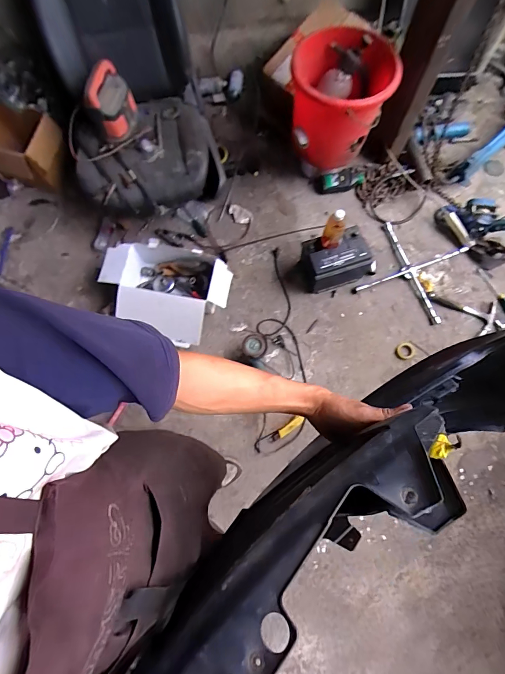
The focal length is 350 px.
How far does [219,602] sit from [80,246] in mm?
1665

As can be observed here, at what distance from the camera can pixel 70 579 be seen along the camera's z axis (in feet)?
0.915

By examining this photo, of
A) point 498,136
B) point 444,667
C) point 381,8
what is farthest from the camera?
point 498,136

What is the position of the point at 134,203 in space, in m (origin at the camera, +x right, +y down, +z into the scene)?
(-0.470, -0.530, 1.401)

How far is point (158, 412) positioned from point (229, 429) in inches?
42.79

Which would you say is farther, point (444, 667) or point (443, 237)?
point (443, 237)

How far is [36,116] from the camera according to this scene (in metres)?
1.511

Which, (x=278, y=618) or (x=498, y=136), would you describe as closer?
(x=278, y=618)

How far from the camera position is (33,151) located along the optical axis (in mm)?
1519

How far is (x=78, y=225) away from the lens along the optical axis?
5.385 feet

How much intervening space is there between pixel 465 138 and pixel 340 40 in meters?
0.930

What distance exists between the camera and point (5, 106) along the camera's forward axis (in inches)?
57.96

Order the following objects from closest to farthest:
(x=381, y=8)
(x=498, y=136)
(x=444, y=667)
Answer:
1. (x=444, y=667)
2. (x=381, y=8)
3. (x=498, y=136)

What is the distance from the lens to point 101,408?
0.330 meters

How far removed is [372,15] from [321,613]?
2.433 m

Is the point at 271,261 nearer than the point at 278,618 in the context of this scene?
No

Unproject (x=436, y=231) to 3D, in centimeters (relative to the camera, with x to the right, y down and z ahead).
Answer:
(89.0, -50.9, 170.9)

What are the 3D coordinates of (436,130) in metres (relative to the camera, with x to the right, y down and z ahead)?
(0.919, -1.029, 1.759)

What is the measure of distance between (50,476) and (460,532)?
1.567 meters

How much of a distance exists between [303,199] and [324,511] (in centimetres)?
168.9

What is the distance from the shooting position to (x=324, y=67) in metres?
1.433

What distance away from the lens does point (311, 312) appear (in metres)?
1.608

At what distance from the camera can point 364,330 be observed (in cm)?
156.9
